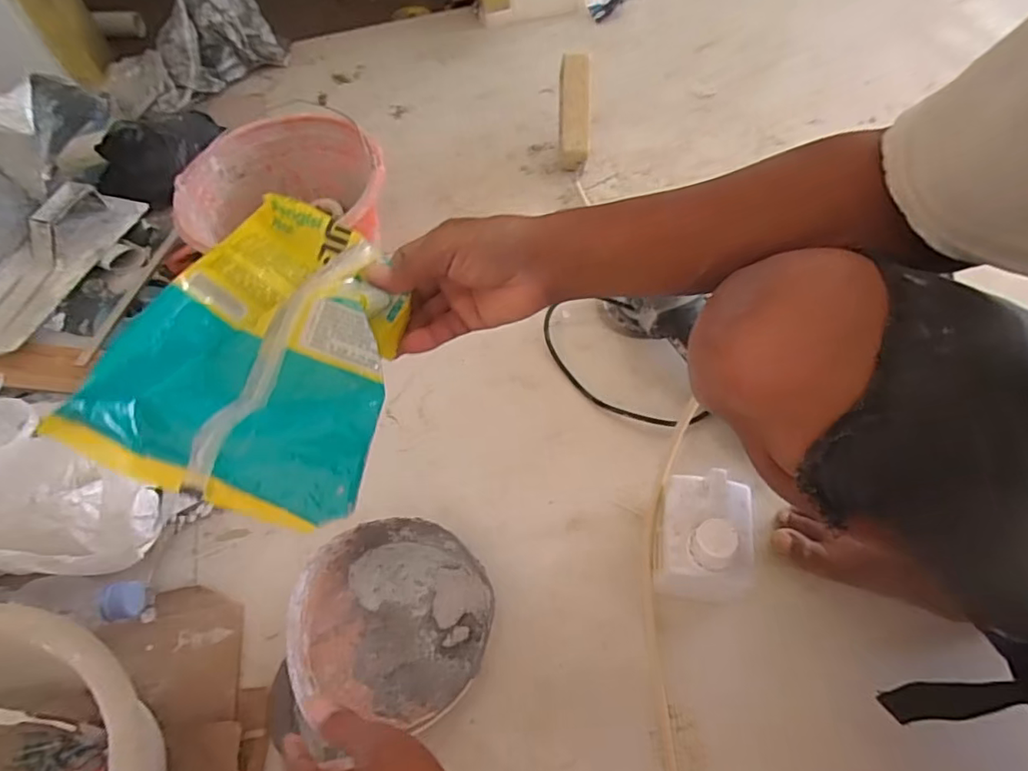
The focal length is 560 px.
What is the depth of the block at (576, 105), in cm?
86.3
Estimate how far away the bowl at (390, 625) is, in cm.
52.9
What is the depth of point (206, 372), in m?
0.33
